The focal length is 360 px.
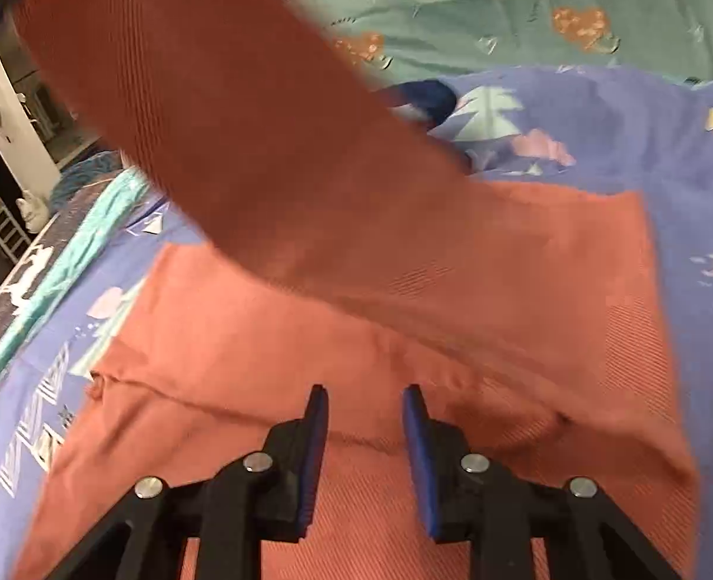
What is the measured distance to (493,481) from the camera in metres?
0.071

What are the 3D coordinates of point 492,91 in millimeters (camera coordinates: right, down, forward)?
(196, -291, 443)

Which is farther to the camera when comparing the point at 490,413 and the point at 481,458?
the point at 490,413

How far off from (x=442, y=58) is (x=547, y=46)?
26.6 centimetres

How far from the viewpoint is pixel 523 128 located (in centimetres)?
39.2

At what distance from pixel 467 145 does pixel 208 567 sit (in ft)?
1.500

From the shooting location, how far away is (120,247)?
536 millimetres

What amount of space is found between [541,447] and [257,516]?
4.11 inches

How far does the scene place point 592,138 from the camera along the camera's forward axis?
0.378 metres

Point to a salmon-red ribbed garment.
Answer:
(361,312)

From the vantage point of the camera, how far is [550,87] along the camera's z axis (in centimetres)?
42.1

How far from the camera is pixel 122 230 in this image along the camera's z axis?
0.582 m

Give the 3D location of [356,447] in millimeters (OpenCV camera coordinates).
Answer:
(0, 66, 141)

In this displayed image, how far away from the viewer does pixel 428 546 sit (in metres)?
0.102

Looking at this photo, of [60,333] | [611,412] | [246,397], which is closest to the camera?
[611,412]

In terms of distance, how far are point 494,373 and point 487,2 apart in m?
0.923

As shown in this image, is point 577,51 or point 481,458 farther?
point 577,51

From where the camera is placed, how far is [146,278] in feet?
0.991
